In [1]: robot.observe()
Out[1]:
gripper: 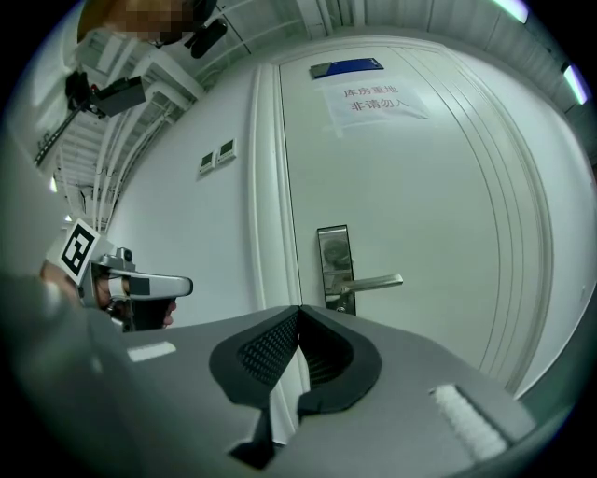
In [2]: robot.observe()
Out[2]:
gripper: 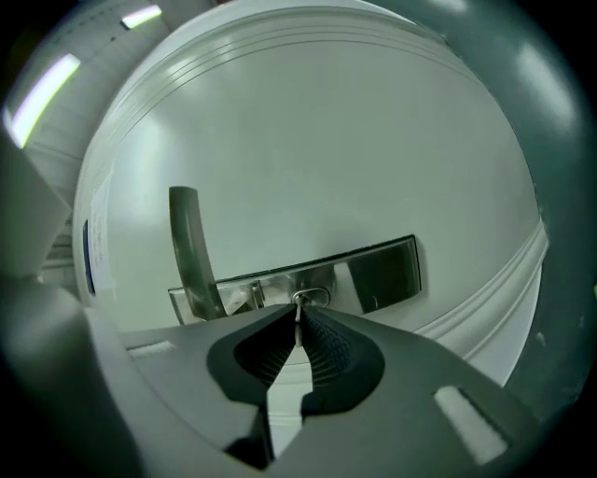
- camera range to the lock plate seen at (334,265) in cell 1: 310 millimetres.
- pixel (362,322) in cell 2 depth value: 76 millimetres.
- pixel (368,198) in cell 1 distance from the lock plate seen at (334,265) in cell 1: 175 millimetres.
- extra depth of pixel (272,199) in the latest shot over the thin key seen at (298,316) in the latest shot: 49 millimetres.
